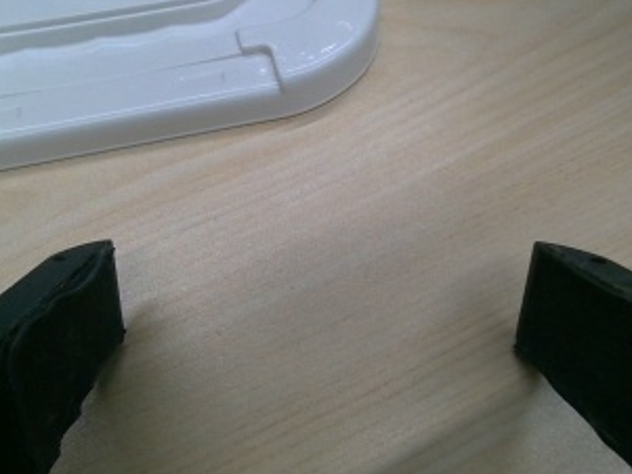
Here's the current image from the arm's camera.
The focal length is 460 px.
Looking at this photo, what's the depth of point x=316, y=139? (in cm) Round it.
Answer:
13 cm or so.
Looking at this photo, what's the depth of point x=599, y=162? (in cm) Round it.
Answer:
Roughly 13 cm.
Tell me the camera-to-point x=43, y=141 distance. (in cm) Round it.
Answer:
Roughly 11 cm.
